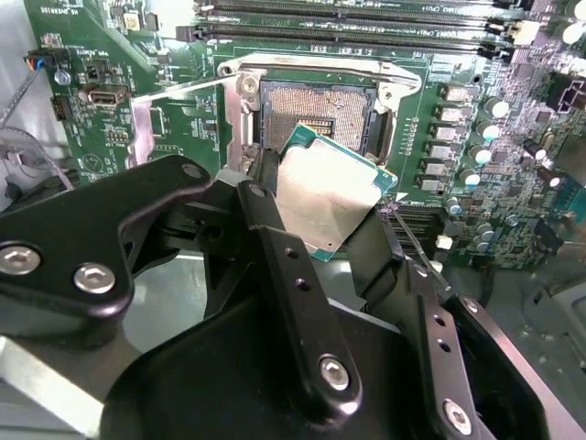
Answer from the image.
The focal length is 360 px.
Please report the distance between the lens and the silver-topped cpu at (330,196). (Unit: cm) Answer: The silver-topped cpu at (330,196) sits about 14.7 centimeters away.
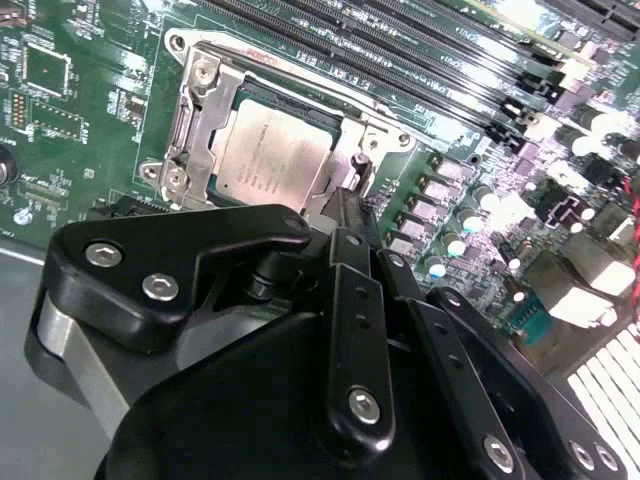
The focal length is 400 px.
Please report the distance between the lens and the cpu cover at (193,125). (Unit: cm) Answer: The cpu cover at (193,125) sits about 15.5 centimeters away.
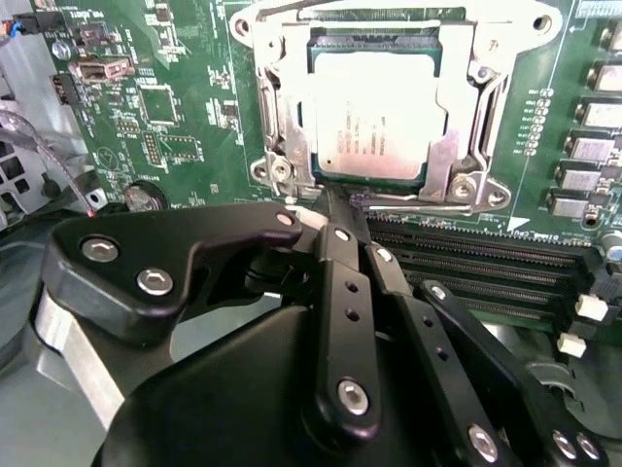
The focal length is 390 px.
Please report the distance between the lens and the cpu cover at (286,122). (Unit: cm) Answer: The cpu cover at (286,122) sits about 14.2 centimeters away.
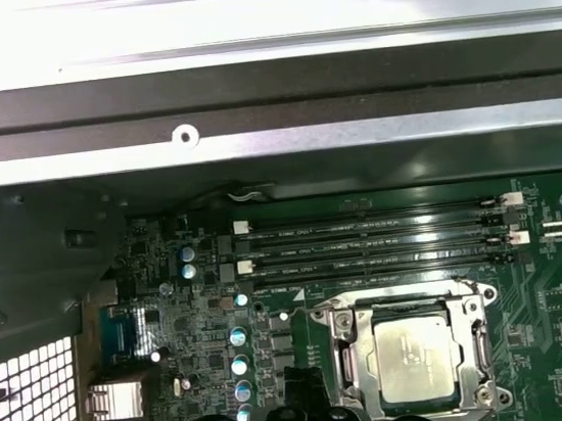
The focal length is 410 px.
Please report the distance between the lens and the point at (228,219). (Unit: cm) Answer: The point at (228,219) sits about 22.5 centimeters away.
